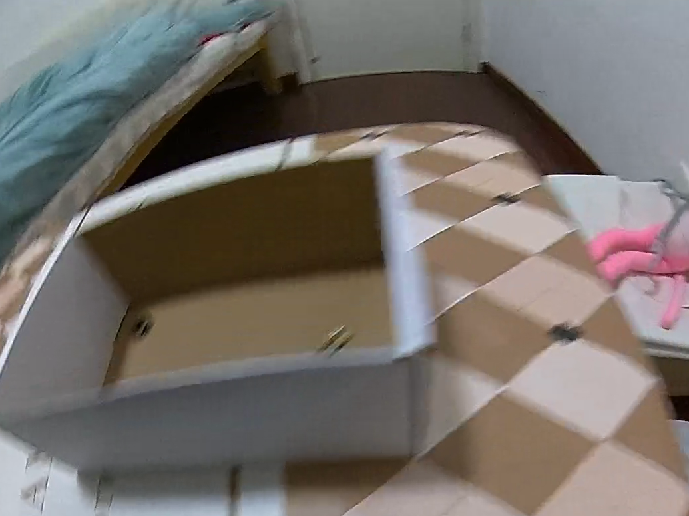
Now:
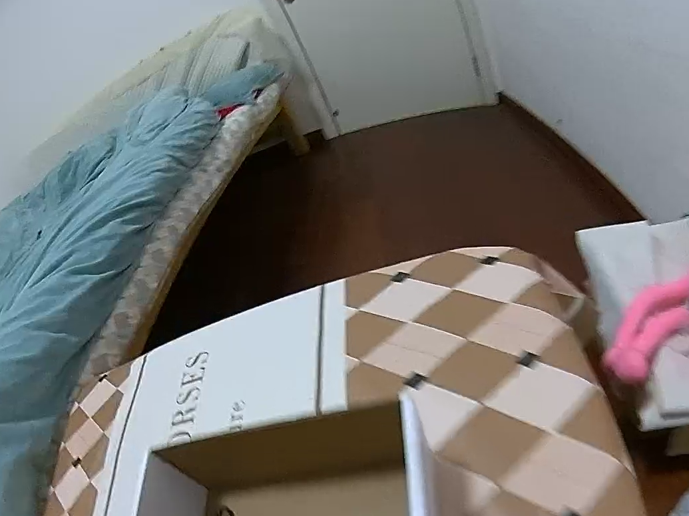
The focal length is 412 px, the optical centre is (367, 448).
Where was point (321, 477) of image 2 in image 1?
[266, 279]
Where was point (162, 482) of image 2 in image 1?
[72, 271]
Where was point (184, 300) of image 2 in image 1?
hidden
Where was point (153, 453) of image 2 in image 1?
[78, 235]
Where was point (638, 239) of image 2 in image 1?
[608, 188]
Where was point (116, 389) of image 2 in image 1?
[49, 243]
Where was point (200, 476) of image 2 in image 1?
[126, 276]
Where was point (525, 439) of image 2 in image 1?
[508, 257]
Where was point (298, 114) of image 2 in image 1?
[276, 57]
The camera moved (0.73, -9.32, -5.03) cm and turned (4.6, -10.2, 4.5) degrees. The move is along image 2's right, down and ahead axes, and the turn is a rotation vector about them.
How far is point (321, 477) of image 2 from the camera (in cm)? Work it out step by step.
In image 1: (266, 279)
Lens distortion: too large to triangulate
Estimated depth ≈ 27.5 cm
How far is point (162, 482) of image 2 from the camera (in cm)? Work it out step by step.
In image 1: (72, 271)
Lens distortion: too large to triangulate
Estimated depth ≈ 25.0 cm
